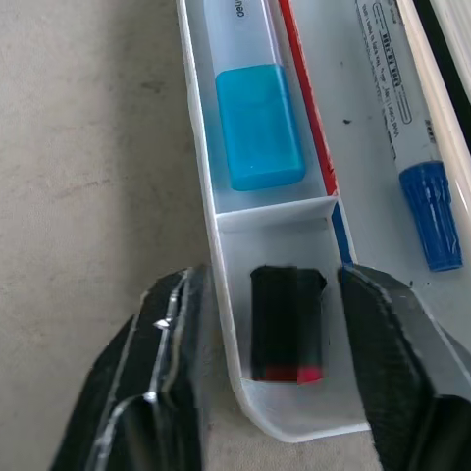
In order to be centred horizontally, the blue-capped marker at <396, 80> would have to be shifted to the left.
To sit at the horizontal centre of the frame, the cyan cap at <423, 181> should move left.
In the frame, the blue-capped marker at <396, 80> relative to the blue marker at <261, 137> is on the right.
